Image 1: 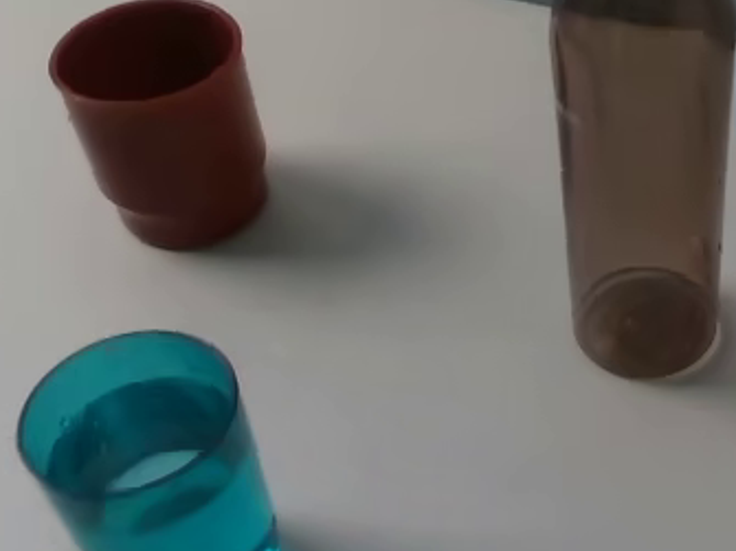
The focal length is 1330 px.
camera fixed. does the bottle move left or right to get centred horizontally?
left
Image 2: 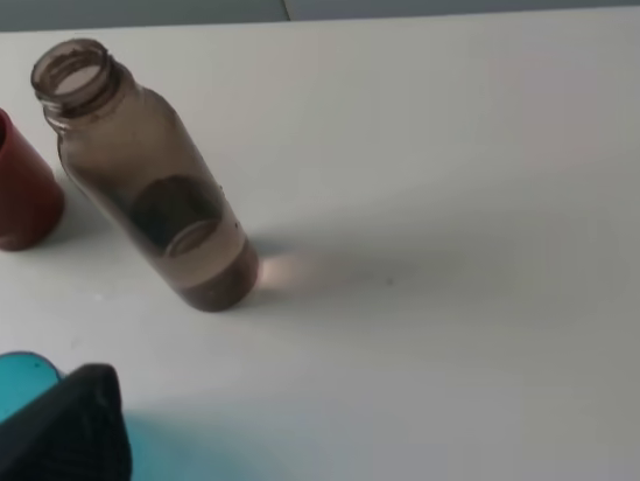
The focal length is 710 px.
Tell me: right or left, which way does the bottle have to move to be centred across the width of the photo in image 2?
right
